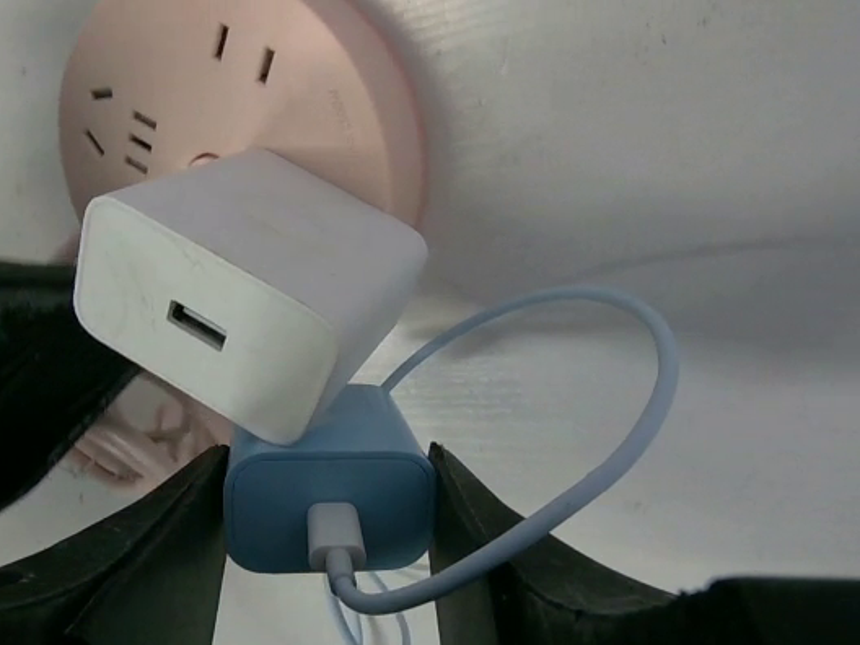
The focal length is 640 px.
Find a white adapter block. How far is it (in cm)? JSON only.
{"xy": [238, 277], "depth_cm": 10.9}
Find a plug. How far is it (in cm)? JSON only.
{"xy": [362, 461], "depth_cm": 12.3}
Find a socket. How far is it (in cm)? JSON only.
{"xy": [178, 82], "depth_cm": 15.7}
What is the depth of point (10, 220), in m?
0.237
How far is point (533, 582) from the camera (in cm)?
7.3
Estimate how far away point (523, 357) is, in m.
0.186
